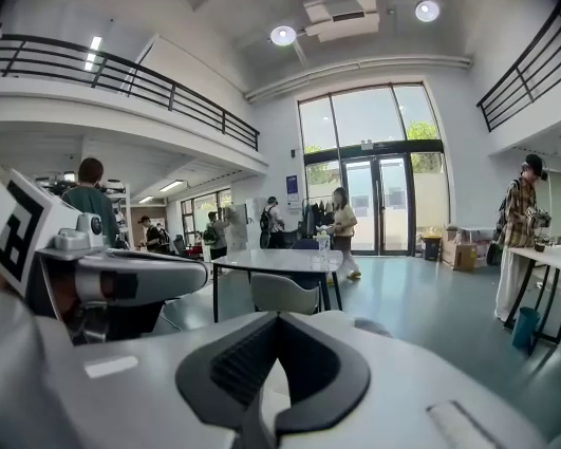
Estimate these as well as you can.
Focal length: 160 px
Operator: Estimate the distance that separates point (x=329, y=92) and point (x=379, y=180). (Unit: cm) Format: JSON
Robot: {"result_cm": 261.3}
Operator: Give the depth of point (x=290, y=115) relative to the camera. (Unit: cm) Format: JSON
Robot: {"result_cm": 376.3}
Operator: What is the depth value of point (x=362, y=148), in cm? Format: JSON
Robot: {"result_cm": 326.4}
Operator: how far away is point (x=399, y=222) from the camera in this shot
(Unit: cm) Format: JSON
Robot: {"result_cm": 306.6}
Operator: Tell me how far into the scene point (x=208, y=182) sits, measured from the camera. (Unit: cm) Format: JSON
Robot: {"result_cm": 509.8}
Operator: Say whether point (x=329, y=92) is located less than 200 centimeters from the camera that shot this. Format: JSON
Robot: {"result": false}
